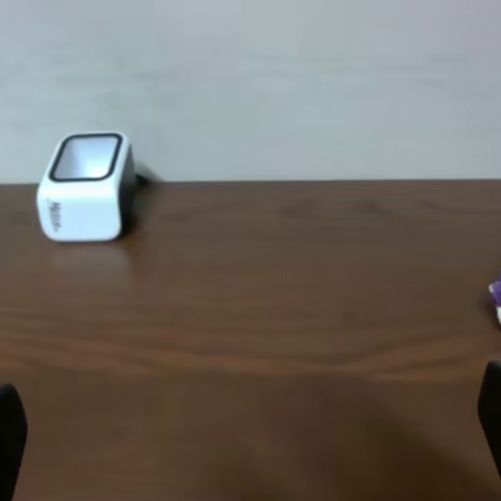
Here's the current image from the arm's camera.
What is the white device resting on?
It is resting on a brown wood-grain surface.
Estimate how much forward motion is left before the fingertips come level with the scanner at 88,187. No need to be exact.
Approximately 377 mm.
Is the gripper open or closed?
open, fingers wide apart
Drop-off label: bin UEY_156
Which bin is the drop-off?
The drop-off is bin UEY_156.
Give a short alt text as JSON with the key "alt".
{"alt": "A small white device with a black-rimmed window on a brown wooden surface, with dark gripper tips at the lower edges."}
